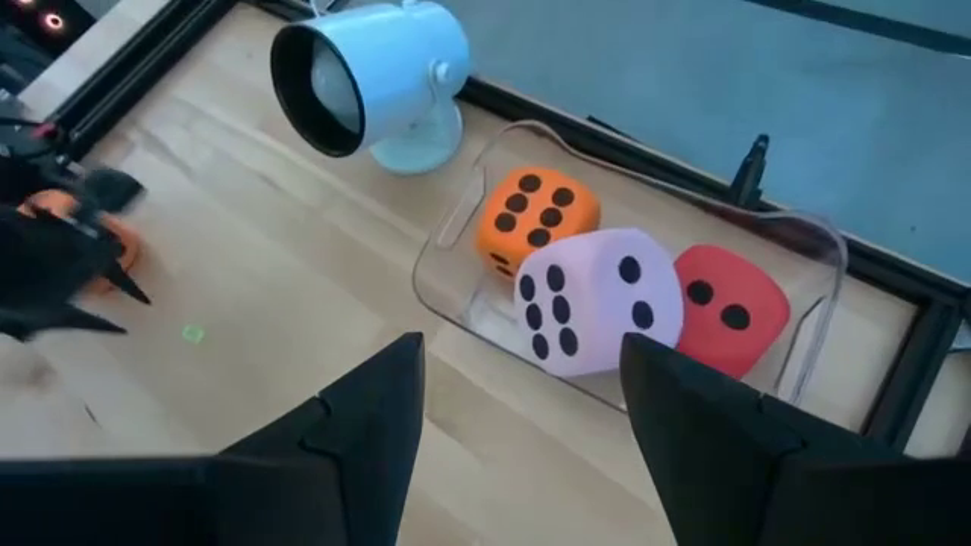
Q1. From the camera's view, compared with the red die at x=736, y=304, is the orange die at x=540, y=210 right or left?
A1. left

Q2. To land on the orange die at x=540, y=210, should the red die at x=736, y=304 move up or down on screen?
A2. up

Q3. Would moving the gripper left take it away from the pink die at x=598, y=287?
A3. yes

